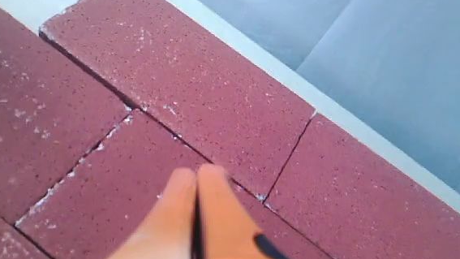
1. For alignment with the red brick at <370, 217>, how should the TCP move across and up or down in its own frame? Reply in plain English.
The in-plane displacement from the gripper axis to the red brick at <370, 217> amounts to 14.1 centimeters right and 14.1 centimeters down.
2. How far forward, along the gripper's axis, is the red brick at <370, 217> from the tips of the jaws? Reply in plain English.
Along the gripper's pointing direction, the red brick at <370, 217> lies ahead of the fingertips by 17.2 centimeters.
